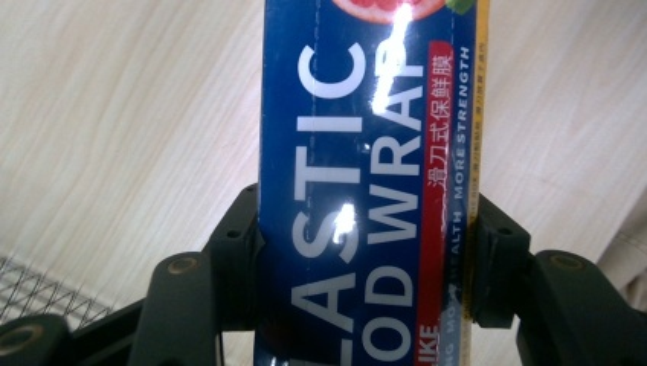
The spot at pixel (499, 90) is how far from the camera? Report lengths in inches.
About 9.3 inches from the camera.

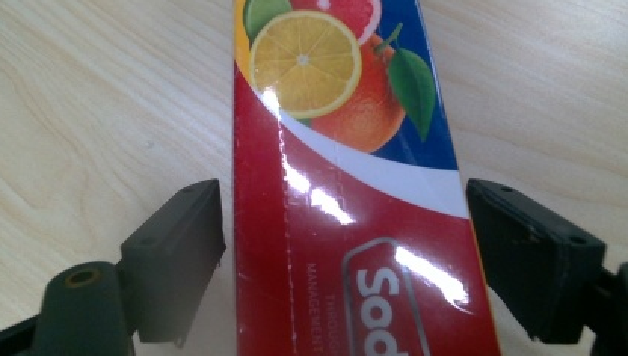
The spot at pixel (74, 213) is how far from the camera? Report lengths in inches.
About 5.1 inches from the camera.

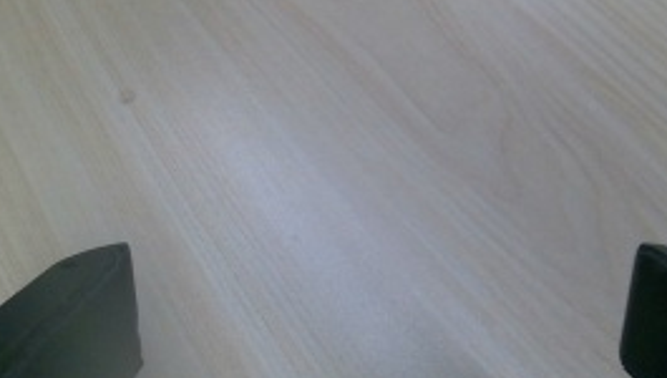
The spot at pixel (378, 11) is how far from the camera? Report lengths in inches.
About 8.3 inches from the camera.

